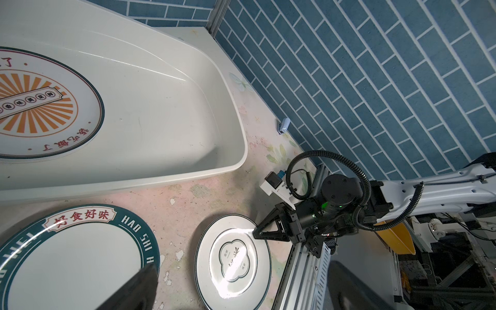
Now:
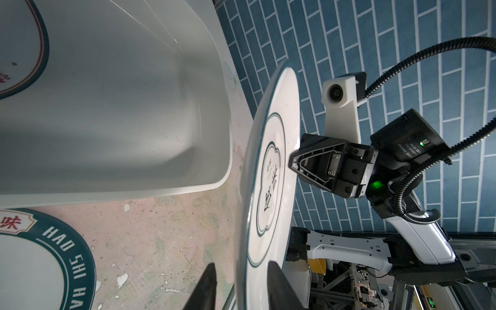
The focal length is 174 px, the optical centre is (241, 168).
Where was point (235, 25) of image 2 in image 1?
[232, 40]
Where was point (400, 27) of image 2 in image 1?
out of view
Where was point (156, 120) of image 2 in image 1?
[181, 134]
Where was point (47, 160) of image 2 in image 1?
[116, 175]
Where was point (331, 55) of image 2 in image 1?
[326, 15]
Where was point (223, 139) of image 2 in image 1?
[236, 130]
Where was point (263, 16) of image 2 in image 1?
[252, 19]
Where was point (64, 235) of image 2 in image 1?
[134, 221]
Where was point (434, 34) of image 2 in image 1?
out of view
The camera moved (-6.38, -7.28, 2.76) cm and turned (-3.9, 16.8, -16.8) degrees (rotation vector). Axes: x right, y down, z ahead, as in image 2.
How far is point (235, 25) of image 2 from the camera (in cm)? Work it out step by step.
Match in image 1: (232, 40)
Lens distortion: small, but non-square pixels can throw off triangulation
Depth by eye ~ 64.8 cm
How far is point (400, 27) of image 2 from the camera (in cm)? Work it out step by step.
Match in image 1: out of view, so can't triangulate
Depth by eye ~ 48.2 cm
